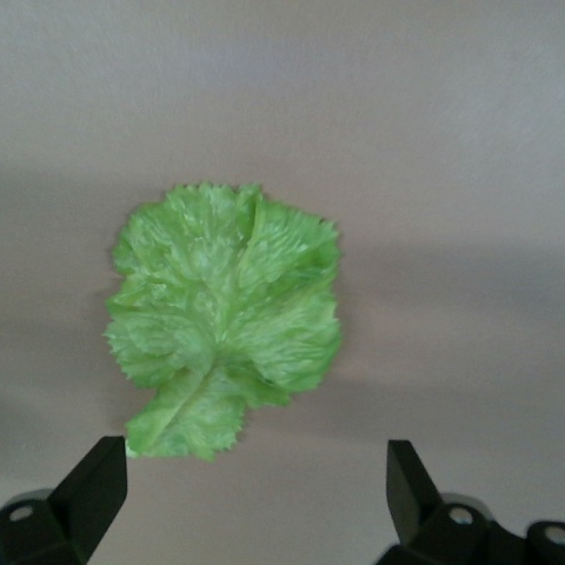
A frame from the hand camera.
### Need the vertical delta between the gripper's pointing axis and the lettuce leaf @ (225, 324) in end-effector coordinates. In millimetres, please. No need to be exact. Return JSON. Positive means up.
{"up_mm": 32}

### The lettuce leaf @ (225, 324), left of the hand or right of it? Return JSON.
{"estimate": "left"}

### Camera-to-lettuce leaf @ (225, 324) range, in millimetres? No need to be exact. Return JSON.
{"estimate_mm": 228}

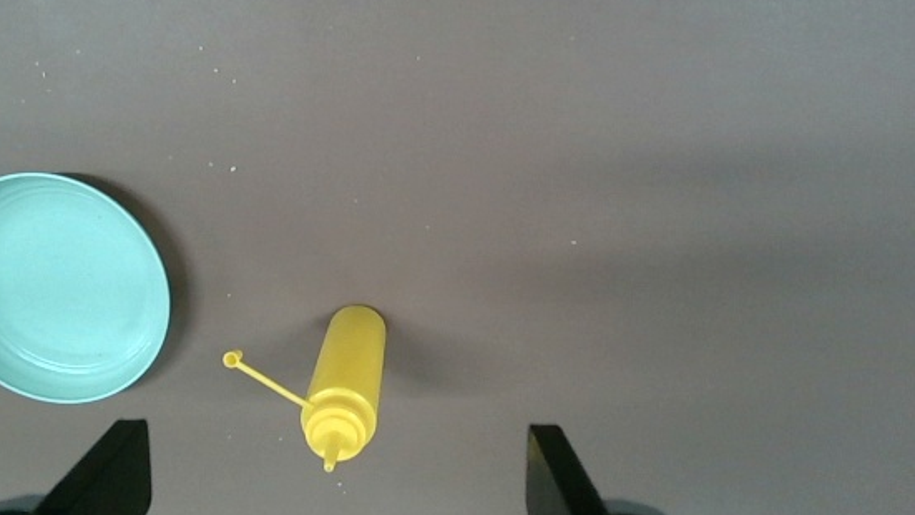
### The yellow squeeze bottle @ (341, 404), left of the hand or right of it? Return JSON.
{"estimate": "left"}

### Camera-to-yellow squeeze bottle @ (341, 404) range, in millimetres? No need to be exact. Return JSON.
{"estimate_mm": 393}

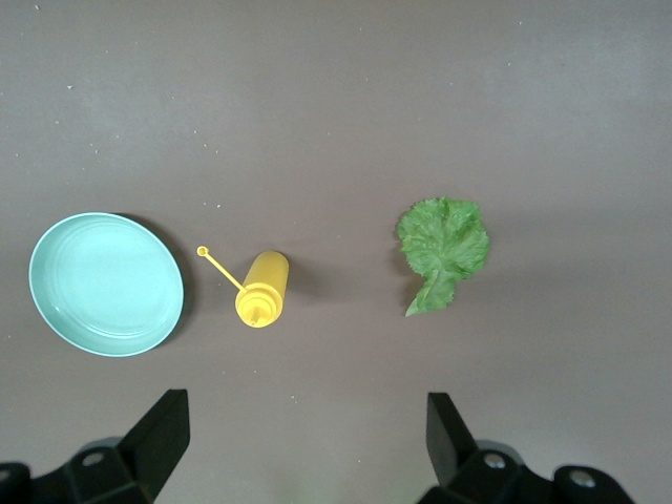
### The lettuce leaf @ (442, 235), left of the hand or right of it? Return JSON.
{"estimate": "right"}

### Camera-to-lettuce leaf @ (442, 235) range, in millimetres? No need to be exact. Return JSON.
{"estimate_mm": 527}

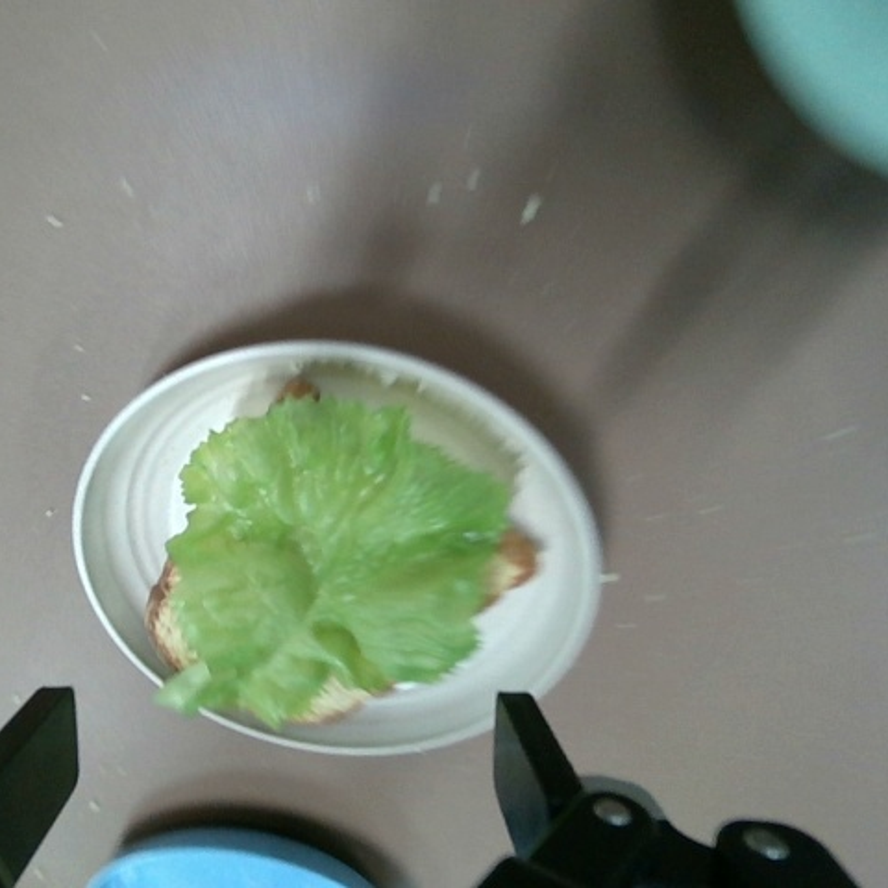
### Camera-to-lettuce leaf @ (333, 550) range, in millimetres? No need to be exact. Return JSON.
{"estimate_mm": 235}

